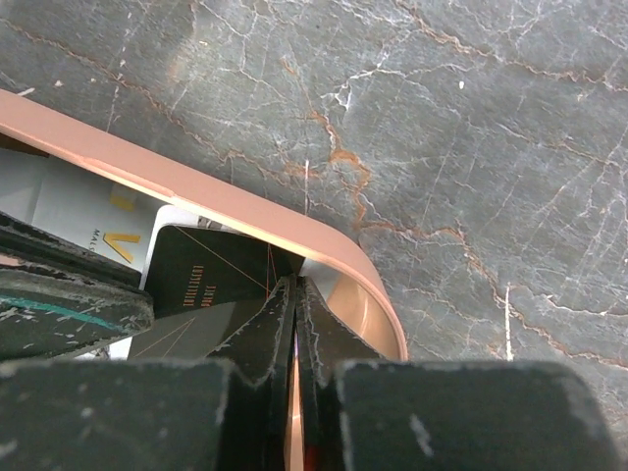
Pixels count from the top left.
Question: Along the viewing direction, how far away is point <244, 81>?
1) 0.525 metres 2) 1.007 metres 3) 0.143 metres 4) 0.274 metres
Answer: 3)

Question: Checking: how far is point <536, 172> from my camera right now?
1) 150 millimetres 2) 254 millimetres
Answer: 1)

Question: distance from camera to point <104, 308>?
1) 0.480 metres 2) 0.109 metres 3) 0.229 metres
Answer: 2)

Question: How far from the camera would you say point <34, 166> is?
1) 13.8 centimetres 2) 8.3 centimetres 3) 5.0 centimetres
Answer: 1)

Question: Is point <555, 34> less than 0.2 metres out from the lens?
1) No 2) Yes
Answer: 2)

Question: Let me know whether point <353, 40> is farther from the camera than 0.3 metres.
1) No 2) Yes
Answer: 1)

